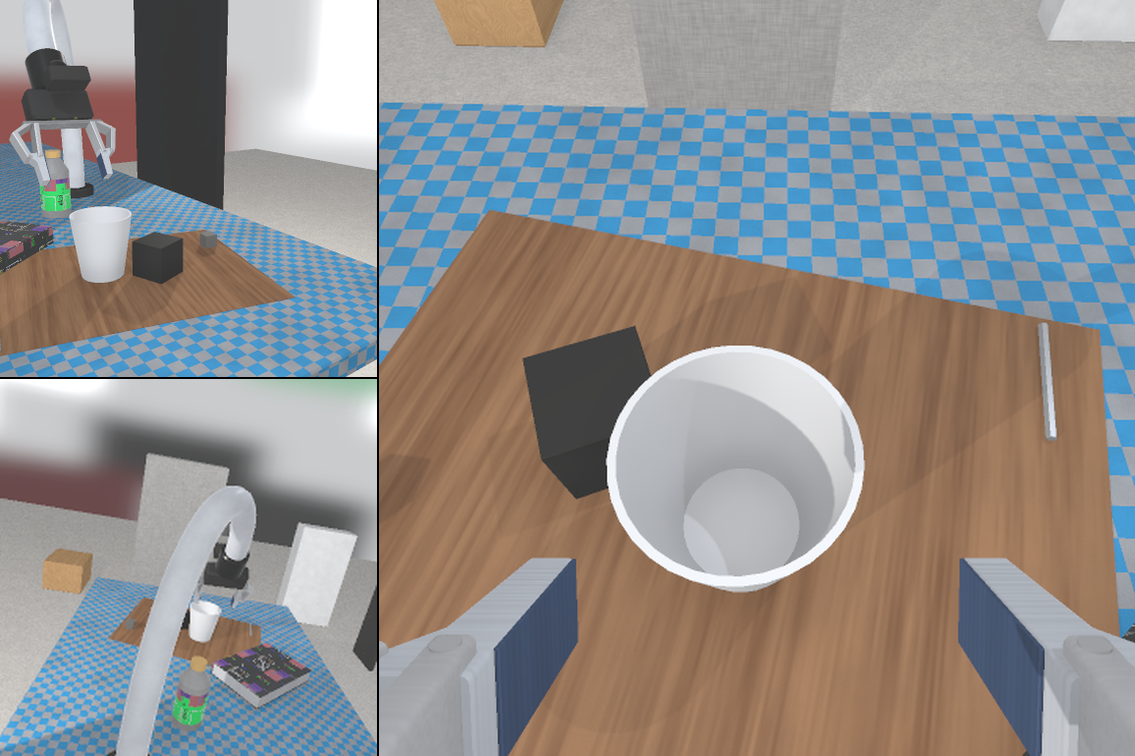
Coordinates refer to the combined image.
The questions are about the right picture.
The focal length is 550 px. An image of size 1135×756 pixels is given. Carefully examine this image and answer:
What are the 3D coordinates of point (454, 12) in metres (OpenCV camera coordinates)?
(-0.908, -1.099, 1.668)

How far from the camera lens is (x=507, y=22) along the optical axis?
1687mm

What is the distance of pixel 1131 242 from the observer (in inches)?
14.17

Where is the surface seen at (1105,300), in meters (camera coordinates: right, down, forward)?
(0.212, -0.047, 0.336)

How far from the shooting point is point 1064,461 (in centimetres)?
28.3

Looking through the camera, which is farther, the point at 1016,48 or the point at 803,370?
the point at 1016,48

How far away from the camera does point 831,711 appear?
0.228 metres

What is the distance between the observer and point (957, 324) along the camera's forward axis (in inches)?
12.83

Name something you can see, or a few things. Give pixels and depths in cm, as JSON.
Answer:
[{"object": "cube", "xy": [584, 404], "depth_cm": 24.0}, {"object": "cup", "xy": [735, 466], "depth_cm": 27.5}]

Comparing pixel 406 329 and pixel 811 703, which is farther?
pixel 406 329

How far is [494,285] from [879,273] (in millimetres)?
238

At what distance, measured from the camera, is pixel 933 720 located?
0.226 meters

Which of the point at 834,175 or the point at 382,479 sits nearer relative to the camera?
the point at 382,479

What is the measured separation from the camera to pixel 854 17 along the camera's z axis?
1.846m

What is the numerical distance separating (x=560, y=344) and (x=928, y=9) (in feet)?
6.862

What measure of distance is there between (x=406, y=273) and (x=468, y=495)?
0.162 metres

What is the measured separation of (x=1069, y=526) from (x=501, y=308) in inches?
12.98

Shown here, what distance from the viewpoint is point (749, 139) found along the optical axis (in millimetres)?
412
